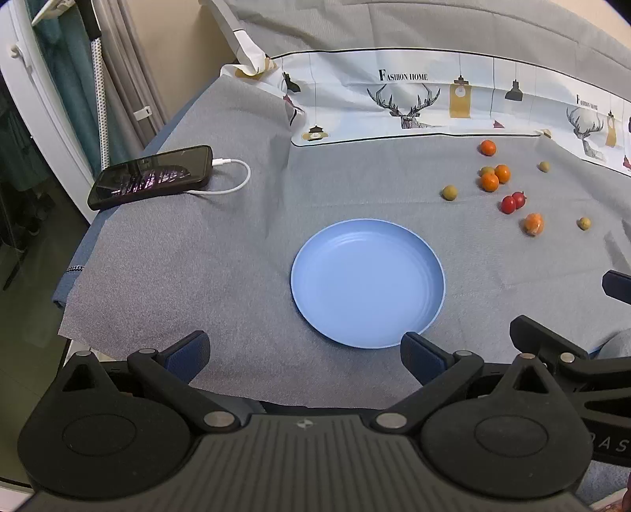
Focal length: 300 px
Tell me which of the spot at pixel column 527, row 169 and the spot at pixel column 141, row 167 sits nearer to the lens. spot at pixel column 141, row 167
From the viewpoint of this shot, is the spot at pixel column 275, row 83 under 0.3 m away? nope
What's the distance between the spot at pixel column 527, row 169 and the spot at pixel column 275, row 83? [metres] Just the number. 0.598
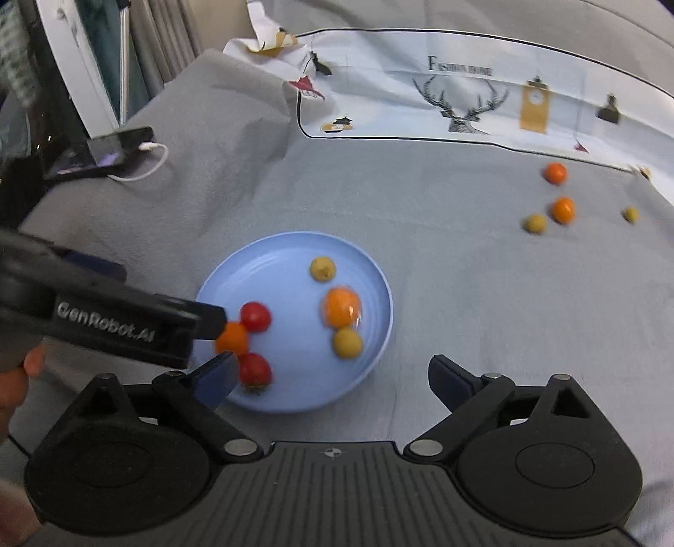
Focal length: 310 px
Tell me which of the spot at pixel column 348, row 33 and the spot at pixel column 215, row 186 sits nearer to the lens. spot at pixel column 215, row 186
From the viewpoint of this shot, is the spot at pixel column 410, row 304 under 0.7 m away? yep
What's the distance between the spot at pixel column 569, row 284 and the spot at pixel column 566, row 73? [metres] Just the number. 0.430
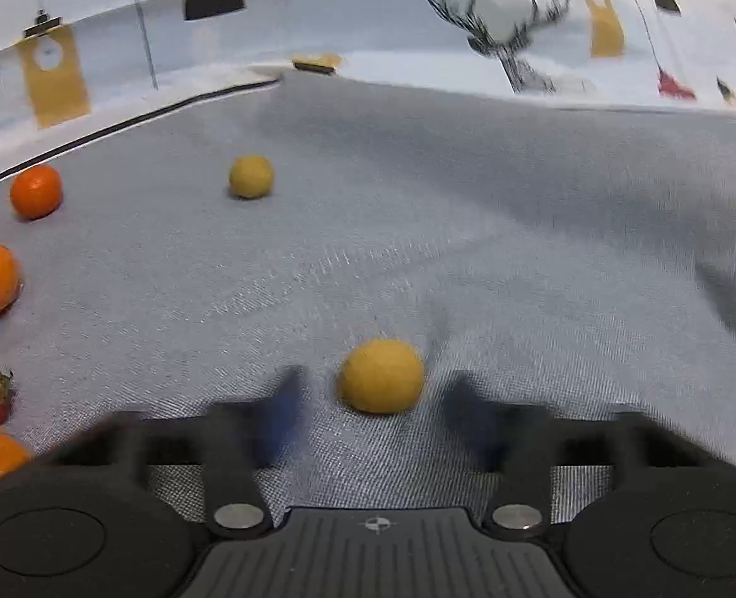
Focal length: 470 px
Tell me which of the spot at pixel column 516, row 246 and the spot at pixel column 208, row 121 sits nearer to the lens. spot at pixel column 516, row 246
From the viewpoint of this shot, is the spot at pixel column 560, row 318 under 0.3 m away? yep
What's the distance between the spot at pixel column 707, row 103 and the spot at pixel column 560, row 318? [metres] Just the number. 0.544
